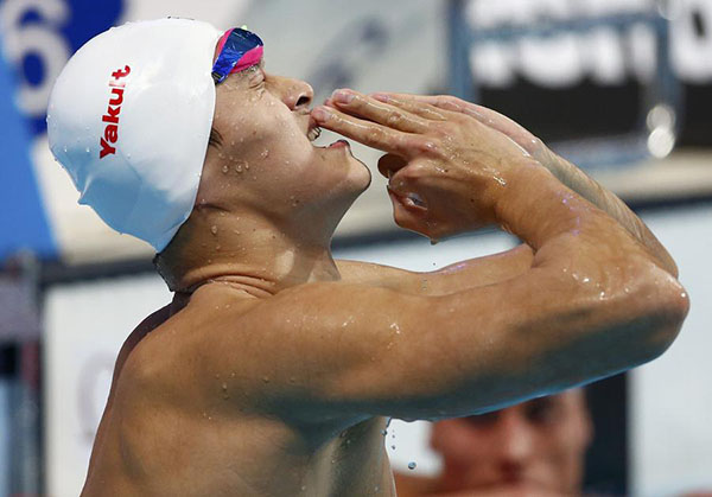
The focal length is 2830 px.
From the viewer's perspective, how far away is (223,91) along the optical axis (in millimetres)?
5070

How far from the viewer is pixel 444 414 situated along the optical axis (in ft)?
14.3

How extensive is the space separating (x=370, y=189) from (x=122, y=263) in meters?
2.02

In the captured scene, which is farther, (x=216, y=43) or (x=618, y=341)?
(x=216, y=43)

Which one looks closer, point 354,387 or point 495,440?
point 354,387

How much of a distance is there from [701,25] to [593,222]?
11.1m

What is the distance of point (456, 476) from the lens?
35.9 feet

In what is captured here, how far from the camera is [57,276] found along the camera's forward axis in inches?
452

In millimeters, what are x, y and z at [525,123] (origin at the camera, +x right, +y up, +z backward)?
(891, 656, -14922)

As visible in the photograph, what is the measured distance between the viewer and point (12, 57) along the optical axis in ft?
40.5

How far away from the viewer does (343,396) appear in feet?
14.4

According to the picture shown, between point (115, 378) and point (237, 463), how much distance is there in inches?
29.5

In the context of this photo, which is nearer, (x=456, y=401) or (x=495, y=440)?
(x=456, y=401)

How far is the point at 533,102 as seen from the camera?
15.0 meters

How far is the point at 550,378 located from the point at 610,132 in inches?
423

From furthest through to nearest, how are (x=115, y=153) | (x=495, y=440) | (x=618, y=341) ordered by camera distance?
(x=495, y=440) → (x=115, y=153) → (x=618, y=341)

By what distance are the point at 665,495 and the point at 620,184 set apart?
2026mm

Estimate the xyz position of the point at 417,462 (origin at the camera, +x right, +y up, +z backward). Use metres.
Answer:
(0.24, -0.85, -11.22)

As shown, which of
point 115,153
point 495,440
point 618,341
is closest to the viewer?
point 618,341

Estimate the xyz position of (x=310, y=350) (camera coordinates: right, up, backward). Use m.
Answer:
(-0.07, -0.16, -4.38)

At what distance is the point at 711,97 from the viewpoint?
53.1ft

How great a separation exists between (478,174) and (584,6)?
31.3 feet

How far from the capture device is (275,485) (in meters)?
4.70
